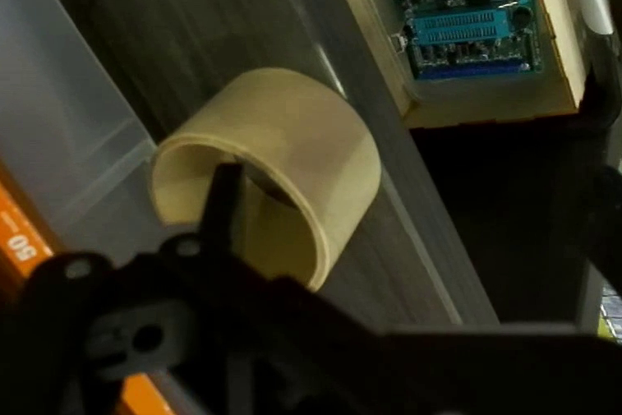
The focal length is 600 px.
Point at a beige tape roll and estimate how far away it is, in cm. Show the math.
Pixel: (278, 125)
Edge pixels: (185, 123), (361, 215)
Span in the image = √((361 − 185)² + (215 − 123)²) = 199 px
Real span ≈ 6.0 cm
Distance from the camera = focal length × real span / span in the image = 600 × 6.0 / 199 = 18.1 cm
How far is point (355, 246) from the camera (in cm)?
22.5
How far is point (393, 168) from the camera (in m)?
0.20
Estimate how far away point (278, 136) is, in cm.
16.9
